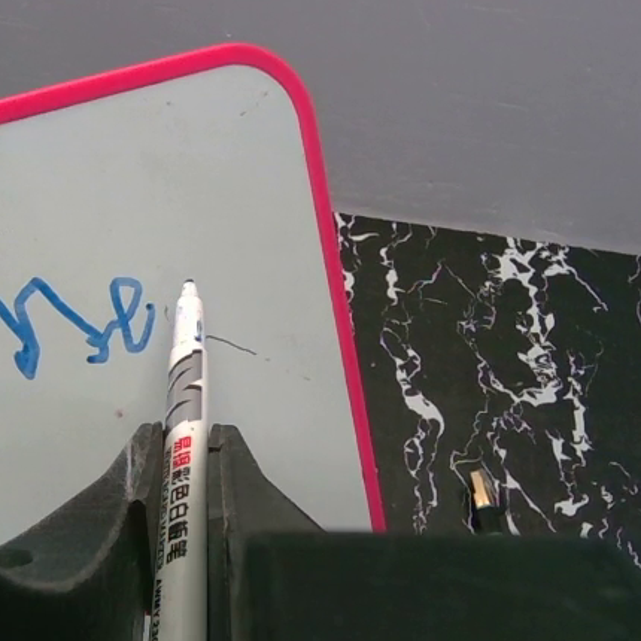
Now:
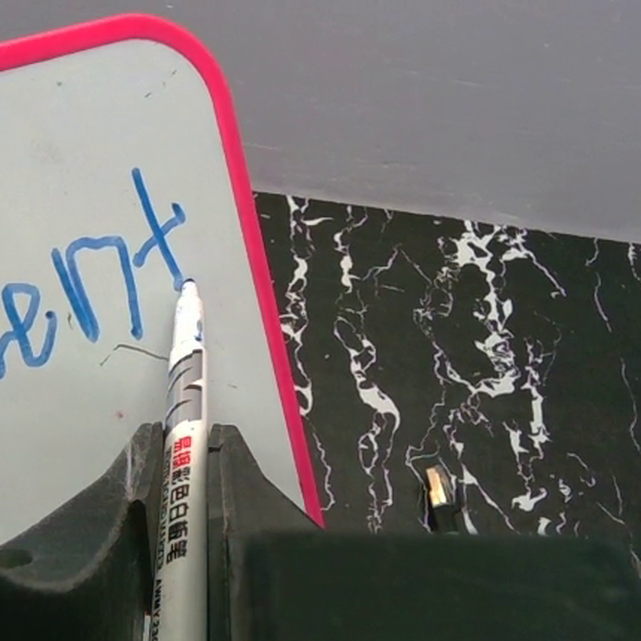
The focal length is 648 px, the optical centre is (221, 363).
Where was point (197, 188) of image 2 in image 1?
[281, 199]
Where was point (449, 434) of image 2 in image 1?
[492, 441]
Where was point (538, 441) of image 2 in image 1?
[581, 450]
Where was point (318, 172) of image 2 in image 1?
[365, 190]
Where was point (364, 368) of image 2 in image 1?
[409, 377]
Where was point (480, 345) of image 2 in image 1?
[523, 356]
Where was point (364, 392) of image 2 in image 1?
[409, 399]
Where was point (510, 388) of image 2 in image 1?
[552, 398]
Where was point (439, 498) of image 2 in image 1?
[482, 501]
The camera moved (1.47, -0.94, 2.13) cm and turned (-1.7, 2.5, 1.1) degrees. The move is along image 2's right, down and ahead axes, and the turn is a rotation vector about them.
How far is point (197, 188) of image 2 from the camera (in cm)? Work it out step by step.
Match in image 1: (281, 199)
Lens distortion: small
Without the rotation = (281, 199) rotated by (1.7, -2.5, -1.1) degrees = (250, 178)
Shift in x = 250 - 197 = 53 px
Pixels from centre = 250 - 221 = 29 px
Depth = (focal length * move right - pixels from centre * move ahead) / shift = (648 * 1.47 - 29 * 2.13) / 53 = (952.56 - 61.77) / 53 = 890.79 / 53 = 16.8 cm
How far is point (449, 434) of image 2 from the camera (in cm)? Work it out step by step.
Match in image 1: (492, 441)
Lens distortion: small
Without the rotation = (492, 441) rotated by (1.7, -2.5, -1.1) degrees = (460, 416)
Shift in y = 416 - 434 = -18 px
Pixels from centre = 416 - 363 = 53 px
Depth = (focal length * move down - pixels from centre * move ahead) / shift = (648 * (-0.94) - 53 * 2.13) / (-18) = (-609.12 - 112.89) / (-18) = -722.01 / (-18) = 40.1 cm
